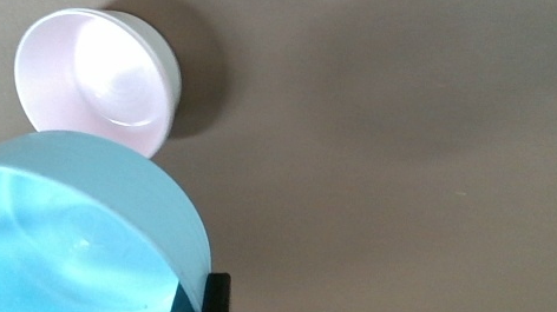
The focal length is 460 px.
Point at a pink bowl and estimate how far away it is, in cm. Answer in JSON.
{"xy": [91, 77], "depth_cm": 34.7}
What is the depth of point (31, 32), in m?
0.30
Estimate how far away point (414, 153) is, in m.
0.33
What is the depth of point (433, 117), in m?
0.31
